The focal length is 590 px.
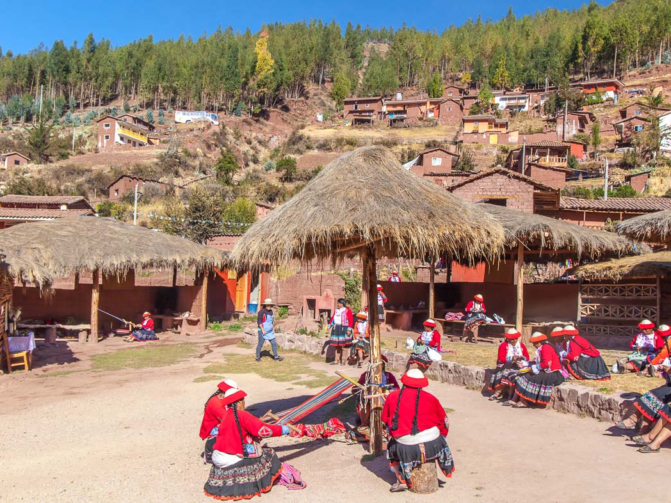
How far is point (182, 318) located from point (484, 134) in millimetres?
52550

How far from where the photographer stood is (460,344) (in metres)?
14.5

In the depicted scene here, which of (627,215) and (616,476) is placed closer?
(616,476)

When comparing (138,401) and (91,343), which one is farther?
(91,343)

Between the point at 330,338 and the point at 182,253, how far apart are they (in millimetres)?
7224

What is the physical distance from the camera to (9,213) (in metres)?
39.0

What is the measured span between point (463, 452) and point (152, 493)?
131 inches

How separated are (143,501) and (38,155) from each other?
73101mm

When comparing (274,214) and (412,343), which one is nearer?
(274,214)

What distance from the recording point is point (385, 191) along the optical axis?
643 centimetres

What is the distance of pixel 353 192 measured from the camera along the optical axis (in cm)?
641

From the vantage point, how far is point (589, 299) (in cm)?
1497

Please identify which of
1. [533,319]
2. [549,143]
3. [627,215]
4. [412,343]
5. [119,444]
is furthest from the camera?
[549,143]

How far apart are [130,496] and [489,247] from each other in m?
4.59

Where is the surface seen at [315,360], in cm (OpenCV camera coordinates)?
(-47, 252, 1350)

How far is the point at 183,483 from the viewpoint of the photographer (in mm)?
5482

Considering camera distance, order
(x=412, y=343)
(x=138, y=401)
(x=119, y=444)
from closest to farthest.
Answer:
(x=119, y=444) < (x=138, y=401) < (x=412, y=343)

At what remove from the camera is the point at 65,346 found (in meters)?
15.8

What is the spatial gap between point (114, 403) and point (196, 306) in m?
10.8

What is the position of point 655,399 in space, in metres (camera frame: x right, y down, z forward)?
(3.52, 1.63, 6.56)

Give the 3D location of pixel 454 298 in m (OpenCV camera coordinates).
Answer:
(3.98, 1.58, 19.79)

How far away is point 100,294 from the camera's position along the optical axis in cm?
1889

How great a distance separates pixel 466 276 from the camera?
23.2m
